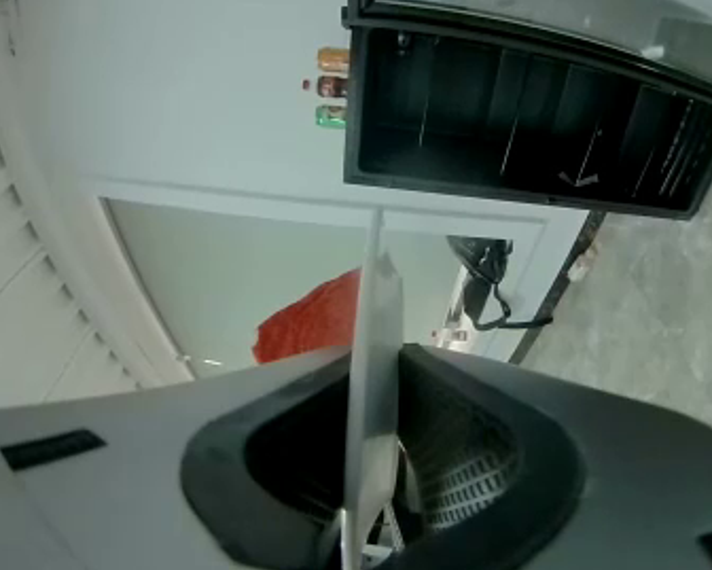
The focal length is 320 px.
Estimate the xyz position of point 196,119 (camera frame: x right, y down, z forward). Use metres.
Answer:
(-0.582, -0.543, 0.974)

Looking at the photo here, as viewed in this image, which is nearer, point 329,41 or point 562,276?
point 329,41

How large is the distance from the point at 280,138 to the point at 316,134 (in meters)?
0.130

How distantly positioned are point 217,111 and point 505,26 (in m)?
0.935

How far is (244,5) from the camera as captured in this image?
0.661 metres

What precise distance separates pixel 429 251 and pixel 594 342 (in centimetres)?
87.4

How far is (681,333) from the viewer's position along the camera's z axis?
771 mm

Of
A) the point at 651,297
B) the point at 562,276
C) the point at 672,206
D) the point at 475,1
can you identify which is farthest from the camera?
the point at 562,276

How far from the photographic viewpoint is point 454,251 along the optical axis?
1.450 meters

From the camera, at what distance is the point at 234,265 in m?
1.724

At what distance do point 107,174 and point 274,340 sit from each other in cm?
158.1

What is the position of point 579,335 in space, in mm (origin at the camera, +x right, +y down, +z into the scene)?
(1038, 297, 1348)

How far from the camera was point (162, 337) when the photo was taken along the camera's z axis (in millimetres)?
2532

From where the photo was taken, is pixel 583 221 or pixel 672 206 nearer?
pixel 672 206

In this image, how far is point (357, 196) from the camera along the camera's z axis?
1.180m

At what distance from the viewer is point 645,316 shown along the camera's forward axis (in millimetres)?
934

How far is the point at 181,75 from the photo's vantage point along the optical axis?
2.774 ft

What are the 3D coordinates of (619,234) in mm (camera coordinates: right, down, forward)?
(1081, -147, 1059)

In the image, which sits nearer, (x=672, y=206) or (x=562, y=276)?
(x=672, y=206)

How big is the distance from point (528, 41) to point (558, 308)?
1.484 metres

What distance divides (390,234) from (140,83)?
1.181 meters

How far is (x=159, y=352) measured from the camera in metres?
2.629

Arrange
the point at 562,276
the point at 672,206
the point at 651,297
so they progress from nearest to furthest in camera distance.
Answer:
the point at 672,206, the point at 651,297, the point at 562,276
